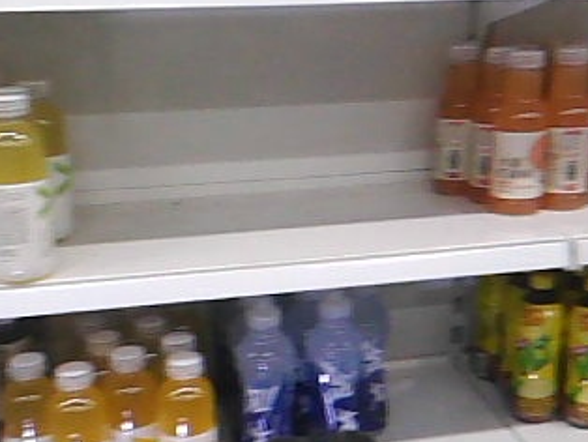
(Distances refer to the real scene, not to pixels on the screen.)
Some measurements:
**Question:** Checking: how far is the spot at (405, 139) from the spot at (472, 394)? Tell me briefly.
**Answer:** They're about 0.37 metres apart.

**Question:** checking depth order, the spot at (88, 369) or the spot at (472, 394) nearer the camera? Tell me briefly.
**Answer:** Going with the spot at (88, 369).

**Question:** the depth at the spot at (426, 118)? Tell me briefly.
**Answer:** Estimated at 1.30 metres.

